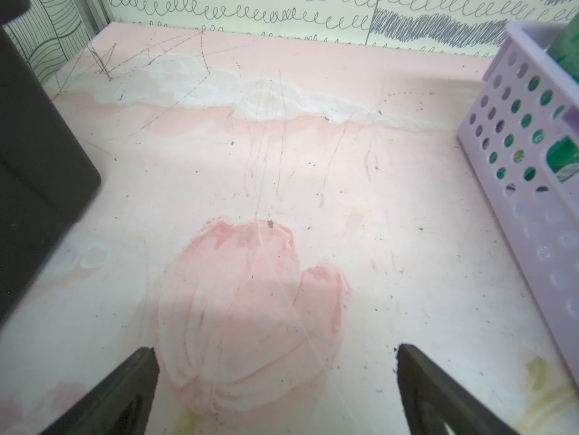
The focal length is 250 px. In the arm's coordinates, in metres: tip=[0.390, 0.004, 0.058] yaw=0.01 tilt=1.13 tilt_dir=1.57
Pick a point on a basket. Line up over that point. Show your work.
Basket: pixel (561, 240)
Where the gripper would land: (275, 378)
Offset right in the picture ≈ 0.157 m
Offset up in the picture ≈ 0.055 m
Picture right, in the arm's axes = (cos(yaw), sin(yaw)) = (cos(0.01), sin(0.01)) = (1.000, 0.010)
Picture up, in the arm's axes = (-sin(yaw), cos(yaw)) = (-0.010, 1.000)
Move = offset right * picture right + offset up * picture up = 0.157 * (1.000, 0.010) + 0.055 * (-0.010, 1.000) = (0.156, 0.057) m
Goal = tip + move = (0.390, 0.004) + (0.156, 0.057) = (0.546, 0.061) m
Distance to move = sqrt(0.156^2 + 0.057^2) = 0.166 m
Already lined up (within 0.02 m)? 0.166 >= 0.02, so no
